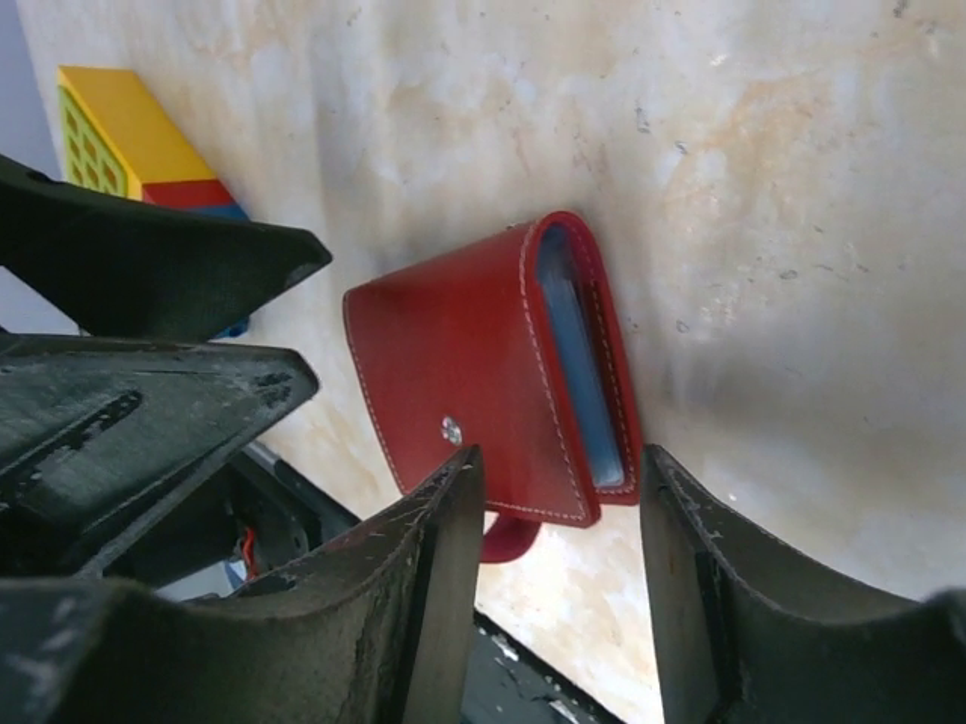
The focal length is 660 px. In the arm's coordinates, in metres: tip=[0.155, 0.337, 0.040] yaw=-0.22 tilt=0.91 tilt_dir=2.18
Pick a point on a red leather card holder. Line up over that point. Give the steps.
Red leather card holder: at (449, 325)
Spot straight below the gripper: (574, 451)
Error right in the picture ≈ -0.043 m
Error up in the picture ≈ 0.023 m
Picture right, in the arm's axes = (cos(yaw), sin(yaw)) = (cos(-0.22), sin(-0.22)) = (0.976, -0.218)
Picture up, in the arm's axes = (-sin(yaw), cos(yaw)) = (0.218, 0.976)
Move = error right · picture right + error up · picture up = -0.043 · (0.976, -0.218) + 0.023 · (0.218, 0.976) = (-0.037, 0.032) m
New position = tip + move = (0.155, 0.337) + (-0.037, 0.032) = (0.118, 0.369) m
Length of the move = √((-0.037)² + 0.032²) = 0.049 m
Lined up to begin with (within 0.02 m)? 0.049 ≥ 0.02, so no
